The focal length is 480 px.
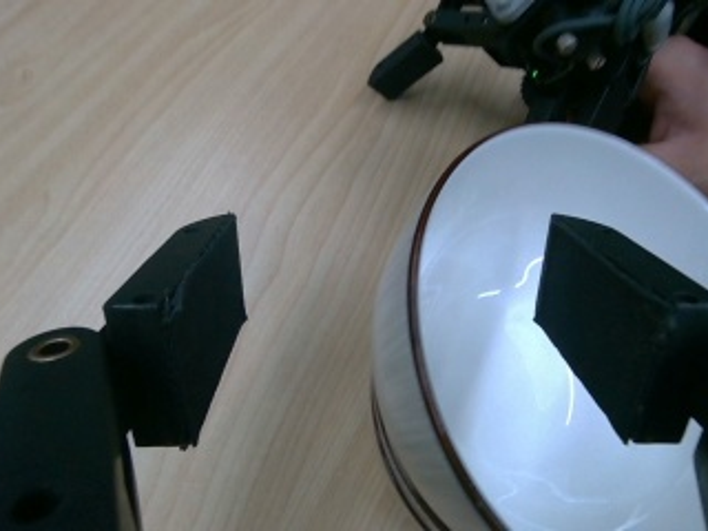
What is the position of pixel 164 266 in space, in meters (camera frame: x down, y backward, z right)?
(0.000, -0.084, -0.033)

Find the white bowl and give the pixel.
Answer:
(512, 332)

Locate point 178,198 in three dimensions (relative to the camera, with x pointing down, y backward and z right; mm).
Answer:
(-35, -249, -91)

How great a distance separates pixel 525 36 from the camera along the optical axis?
0.206 meters

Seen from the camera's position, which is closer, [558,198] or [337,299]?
[558,198]

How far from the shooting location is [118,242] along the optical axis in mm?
237

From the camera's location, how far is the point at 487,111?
28.7 centimetres

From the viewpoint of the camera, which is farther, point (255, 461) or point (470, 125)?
point (470, 125)

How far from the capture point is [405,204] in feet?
0.843

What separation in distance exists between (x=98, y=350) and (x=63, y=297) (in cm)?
18.2

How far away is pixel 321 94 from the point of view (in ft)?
0.932

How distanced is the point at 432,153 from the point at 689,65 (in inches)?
5.00

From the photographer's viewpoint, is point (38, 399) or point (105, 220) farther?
point (105, 220)

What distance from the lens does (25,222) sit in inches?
9.38

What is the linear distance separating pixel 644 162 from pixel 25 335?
261mm

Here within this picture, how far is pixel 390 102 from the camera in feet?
0.933

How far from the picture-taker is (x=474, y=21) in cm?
23.0

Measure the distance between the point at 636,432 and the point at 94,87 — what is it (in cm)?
30.6
